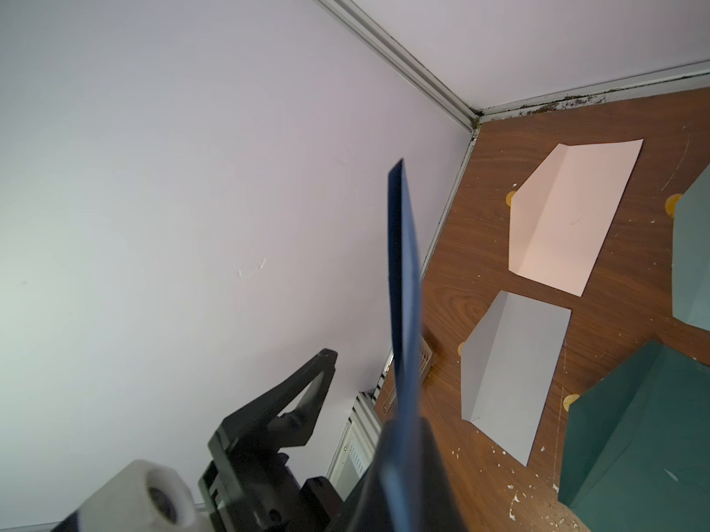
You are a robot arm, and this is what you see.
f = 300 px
**Out of the point at column 183, row 433 and the point at column 668, row 423, which one is the farther away?**
the point at column 183, row 433

**Let me know the depth of the point at column 90, row 202. (Unit: metres) Round it.**
0.51 m

**need distance the point at column 668, row 423 to the point at column 449, row 78
(Unit: metres) Round it.**
0.67 m

**So how far away from us is the point at column 146, row 441 in this picture? (Unit: metres) Round it.**
0.63 m

**Give the 3D distance separating the point at column 646, row 507 and the point at column 183, row 433. (Unit: metres) Round it.**
0.76 m

**How far away does the point at column 646, row 507 sit from the point where this was shot? (Unit: metres) Round it.**
0.29 m

**What's the range from the camera to the point at column 449, row 78? (Unit: metres) Round it.**
0.64 m

**Distance from camera to the point at column 582, row 32: does it exceed 0.3 m?**
yep

